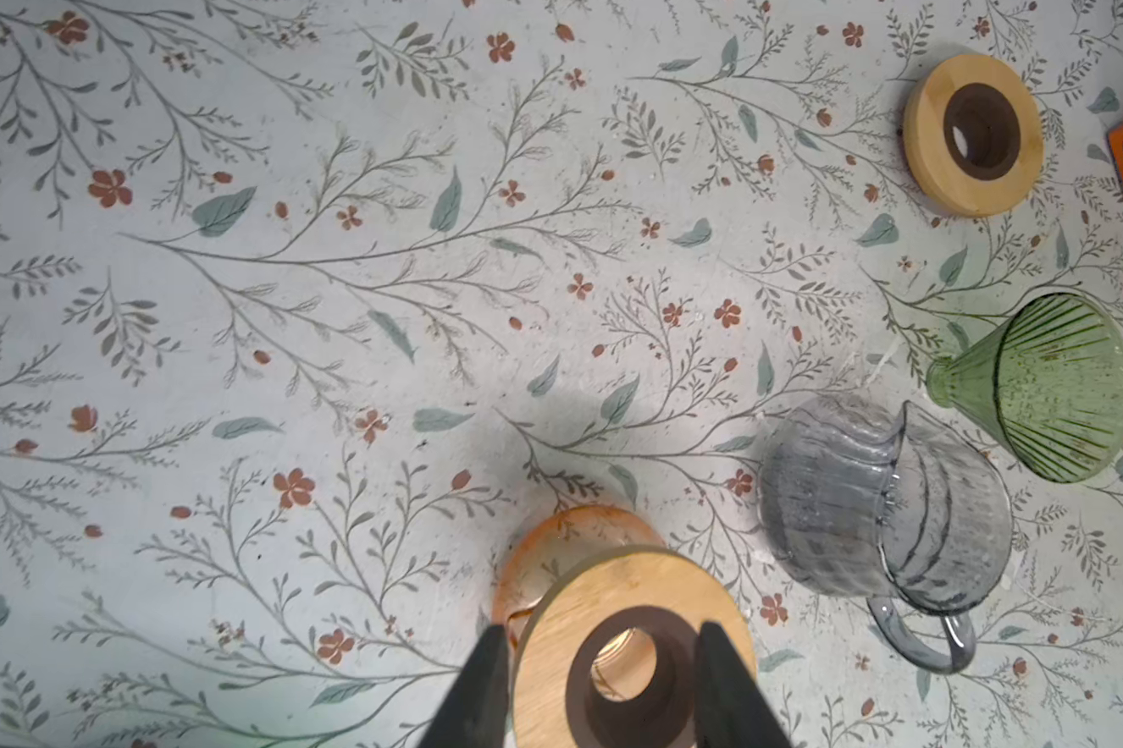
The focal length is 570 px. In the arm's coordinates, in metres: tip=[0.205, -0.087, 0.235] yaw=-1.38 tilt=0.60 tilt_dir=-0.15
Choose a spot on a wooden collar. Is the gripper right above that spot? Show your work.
Wooden collar: at (631, 686)
Spot straight below the gripper: (500, 473)
Error right in the picture ~ 0.051 m
Error up in the picture ~ -0.075 m
Picture right, in the arm's axes = (cos(yaw), sin(yaw)) = (cos(-1.38), sin(-1.38)) = (0.190, -0.982)
Picture up, in the arm's axes = (-sin(yaw), cos(yaw)) = (0.982, 0.190)
Move = error right * picture right + error up * picture up = 0.051 * (0.190, -0.982) + (-0.075) * (0.982, 0.190) = (-0.064, -0.064) m
Target = tip + move = (0.205, -0.087) + (-0.064, -0.064) = (0.141, -0.151) m
Length of the move = sqrt((-0.064)**2 + (-0.064)**2) = 0.091 m
Lined up (within 0.02 m)? 0.091 >= 0.02, so no
